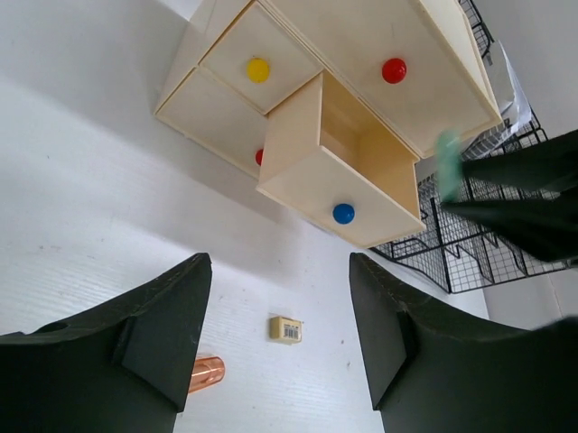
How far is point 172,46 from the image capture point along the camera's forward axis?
0.395m

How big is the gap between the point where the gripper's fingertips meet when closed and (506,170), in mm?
163

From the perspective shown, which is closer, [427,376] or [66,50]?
[427,376]

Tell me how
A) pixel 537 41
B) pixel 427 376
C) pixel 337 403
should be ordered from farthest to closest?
pixel 537 41, pixel 337 403, pixel 427 376

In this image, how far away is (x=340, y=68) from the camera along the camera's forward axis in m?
0.287

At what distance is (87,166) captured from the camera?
0.926 ft

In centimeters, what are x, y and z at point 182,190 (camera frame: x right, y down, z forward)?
(-10.5, -3.0, 34.1)

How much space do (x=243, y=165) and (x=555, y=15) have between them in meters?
0.580

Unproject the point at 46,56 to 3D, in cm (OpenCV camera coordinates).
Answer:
(-20.3, -13.7, 28.9)

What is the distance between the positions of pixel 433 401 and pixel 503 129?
431mm

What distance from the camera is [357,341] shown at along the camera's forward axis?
0.453 m

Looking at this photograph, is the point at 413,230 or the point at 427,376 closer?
the point at 427,376

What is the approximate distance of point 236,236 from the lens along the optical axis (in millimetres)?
369

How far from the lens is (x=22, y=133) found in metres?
0.256

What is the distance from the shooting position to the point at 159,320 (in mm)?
94

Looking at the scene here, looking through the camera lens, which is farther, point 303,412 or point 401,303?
point 303,412

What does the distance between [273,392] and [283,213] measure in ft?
0.655

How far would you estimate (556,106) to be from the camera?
718mm

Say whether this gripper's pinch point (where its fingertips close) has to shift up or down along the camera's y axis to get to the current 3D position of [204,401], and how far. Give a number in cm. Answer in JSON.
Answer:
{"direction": "down", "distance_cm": 13.1}

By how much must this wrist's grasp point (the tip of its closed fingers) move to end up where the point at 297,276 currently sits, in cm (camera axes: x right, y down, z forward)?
(1.3, 4.8, 26.5)

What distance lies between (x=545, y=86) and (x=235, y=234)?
27.22 inches

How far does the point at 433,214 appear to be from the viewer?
788 millimetres

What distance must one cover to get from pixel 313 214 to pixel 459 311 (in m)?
0.241

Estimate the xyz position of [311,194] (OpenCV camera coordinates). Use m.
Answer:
(0.016, -0.023, 0.297)

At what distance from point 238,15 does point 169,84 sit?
4.78 inches

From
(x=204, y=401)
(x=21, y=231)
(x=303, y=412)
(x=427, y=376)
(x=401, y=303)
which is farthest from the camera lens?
(x=303, y=412)

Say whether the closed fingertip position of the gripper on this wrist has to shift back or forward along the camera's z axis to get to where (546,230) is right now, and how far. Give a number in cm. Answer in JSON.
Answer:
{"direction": "forward", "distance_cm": 4.8}
